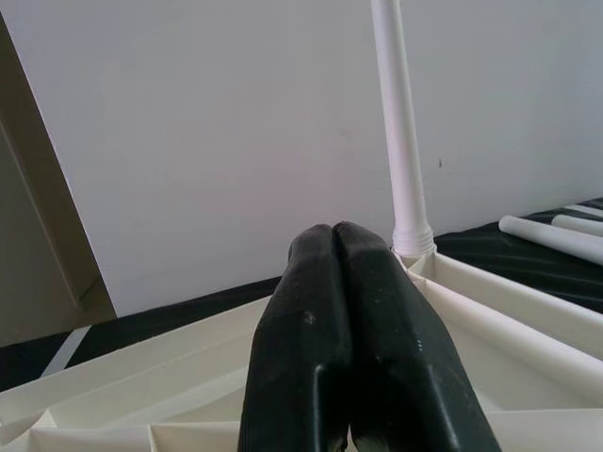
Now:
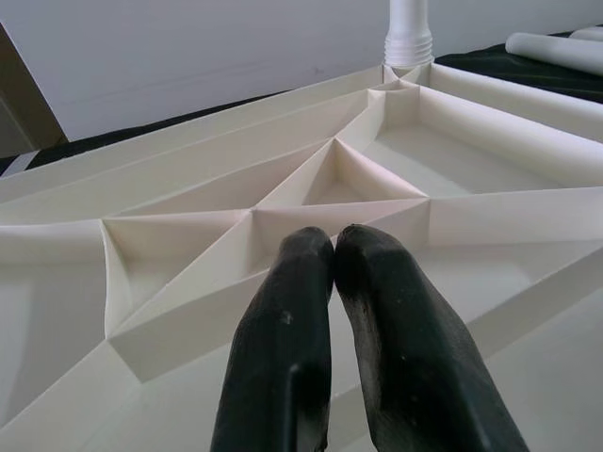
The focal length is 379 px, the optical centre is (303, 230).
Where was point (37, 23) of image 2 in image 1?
[109, 226]
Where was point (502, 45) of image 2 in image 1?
[496, 224]
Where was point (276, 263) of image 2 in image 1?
on the gripper
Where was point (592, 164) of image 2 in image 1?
[587, 372]
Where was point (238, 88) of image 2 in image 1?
[266, 269]
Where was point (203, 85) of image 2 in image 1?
[236, 267]
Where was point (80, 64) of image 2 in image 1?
[136, 254]
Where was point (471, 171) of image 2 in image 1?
[480, 370]
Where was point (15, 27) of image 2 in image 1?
[91, 230]
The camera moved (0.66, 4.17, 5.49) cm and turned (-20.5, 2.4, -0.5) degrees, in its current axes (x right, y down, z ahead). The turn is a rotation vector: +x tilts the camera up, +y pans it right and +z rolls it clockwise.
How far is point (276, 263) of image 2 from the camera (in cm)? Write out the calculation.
Match in image 1: it moves with the camera, so can't triangulate
Depth by eye ≈ 8.1 cm
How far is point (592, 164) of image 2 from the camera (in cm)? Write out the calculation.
Match in image 1: (587, 372)
Lens distortion: small
With the camera's turn undone = (587, 372) rotated by (20.5, -2.4, 0.5) degrees = (546, 231)
Parallax in y = 231 - 164 = 67 px
Pixels from centre = 231 - 230 = 1 px
Depth = (focal length × move down - pixels from centre × move ahead) / parallax = (379 × 4.17 - 1 × 5.49) / 67 = (1580.43 - 5.49) / 67 = 1574.94 / 67 = 23.5 cm
